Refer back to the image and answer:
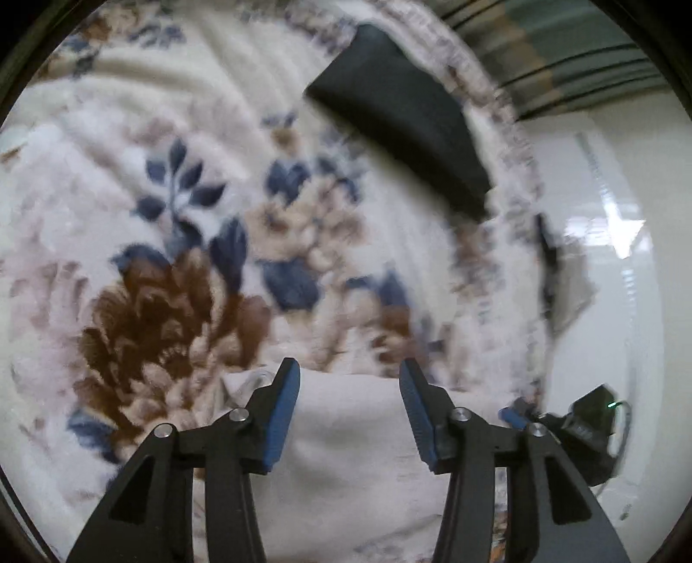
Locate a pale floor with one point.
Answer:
[606, 303]

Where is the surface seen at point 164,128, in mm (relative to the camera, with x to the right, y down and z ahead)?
(-134, -122, 135)

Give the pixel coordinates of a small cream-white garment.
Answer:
[350, 451]

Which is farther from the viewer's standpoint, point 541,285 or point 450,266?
point 541,285

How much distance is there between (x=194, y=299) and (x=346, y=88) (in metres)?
0.240

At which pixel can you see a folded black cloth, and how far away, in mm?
(407,113), 250 mm

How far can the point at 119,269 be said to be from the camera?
0.382ft

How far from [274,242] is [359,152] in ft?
0.467

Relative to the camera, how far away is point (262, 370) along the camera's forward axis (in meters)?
0.163

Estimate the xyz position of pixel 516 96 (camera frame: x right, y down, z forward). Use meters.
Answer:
(0.901, -1.029, 0.883)

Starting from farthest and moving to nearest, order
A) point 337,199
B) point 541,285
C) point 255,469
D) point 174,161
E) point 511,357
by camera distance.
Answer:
point 541,285, point 511,357, point 337,199, point 174,161, point 255,469

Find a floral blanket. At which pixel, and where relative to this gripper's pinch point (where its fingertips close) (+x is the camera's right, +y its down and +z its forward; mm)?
[182, 182], offset (-112, -110, 15)

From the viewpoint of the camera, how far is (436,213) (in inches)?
12.44

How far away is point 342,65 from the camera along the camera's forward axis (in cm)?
21.6

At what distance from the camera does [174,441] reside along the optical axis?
0.060 meters

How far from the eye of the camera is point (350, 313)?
21.7 centimetres

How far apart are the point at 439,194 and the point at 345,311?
0.220m

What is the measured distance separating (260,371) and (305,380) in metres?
0.032

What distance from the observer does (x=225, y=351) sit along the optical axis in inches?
6.14

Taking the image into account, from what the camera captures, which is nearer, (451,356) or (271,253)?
(271,253)

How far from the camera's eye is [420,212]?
0.969 ft
